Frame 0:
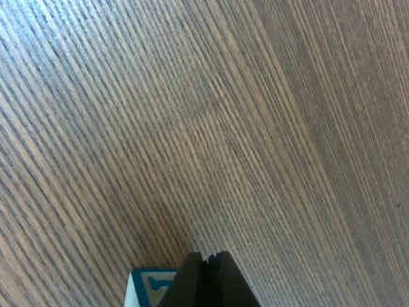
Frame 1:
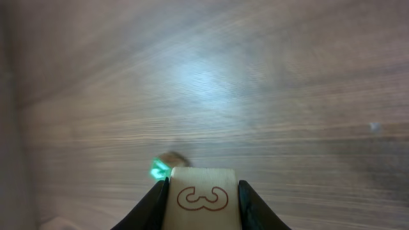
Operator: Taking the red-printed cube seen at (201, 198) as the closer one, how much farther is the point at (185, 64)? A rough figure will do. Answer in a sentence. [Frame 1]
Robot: The gap is 0.18m.
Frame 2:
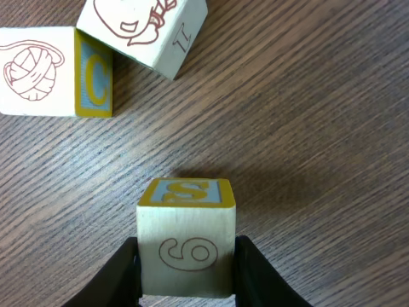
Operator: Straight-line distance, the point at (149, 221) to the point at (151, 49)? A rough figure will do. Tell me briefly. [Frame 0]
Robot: Best guess: 0.06m.
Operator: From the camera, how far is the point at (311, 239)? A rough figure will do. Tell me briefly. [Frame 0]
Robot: Around 0.14m.
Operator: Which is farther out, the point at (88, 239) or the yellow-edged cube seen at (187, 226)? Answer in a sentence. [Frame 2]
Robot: I'd go with the point at (88, 239).
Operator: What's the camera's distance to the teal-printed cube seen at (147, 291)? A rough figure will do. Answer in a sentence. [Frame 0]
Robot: I'd say 0.10m.
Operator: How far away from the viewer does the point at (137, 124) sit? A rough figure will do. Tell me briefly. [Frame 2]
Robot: Roughly 0.12m.
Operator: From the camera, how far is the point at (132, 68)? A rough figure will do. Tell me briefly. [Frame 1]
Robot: Somewhere near 0.31m.
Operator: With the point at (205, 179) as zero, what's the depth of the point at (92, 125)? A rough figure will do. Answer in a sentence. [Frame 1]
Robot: I'd say 0.29m.
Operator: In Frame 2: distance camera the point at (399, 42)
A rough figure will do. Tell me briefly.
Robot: 0.10m or so.
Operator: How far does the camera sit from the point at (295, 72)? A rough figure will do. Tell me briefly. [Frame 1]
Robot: Around 0.20m.
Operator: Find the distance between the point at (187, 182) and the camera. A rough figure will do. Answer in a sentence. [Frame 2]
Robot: The camera is 0.10m from the point at (187, 182).
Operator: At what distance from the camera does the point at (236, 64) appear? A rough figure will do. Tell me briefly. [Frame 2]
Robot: Roughly 0.11m from the viewpoint.
